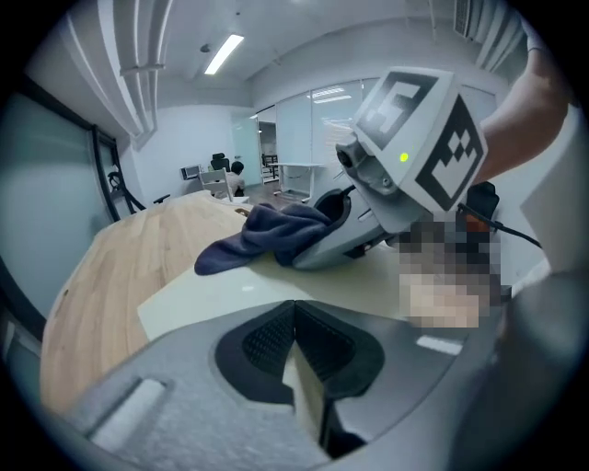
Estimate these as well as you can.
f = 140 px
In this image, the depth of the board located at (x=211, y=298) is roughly 4.9 inches.
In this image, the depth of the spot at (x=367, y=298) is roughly 4.9 inches.
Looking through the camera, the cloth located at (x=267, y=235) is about 5.9 inches away.
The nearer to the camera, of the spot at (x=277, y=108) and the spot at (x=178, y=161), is the spot at (x=178, y=161).
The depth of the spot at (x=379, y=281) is 5.3 inches.
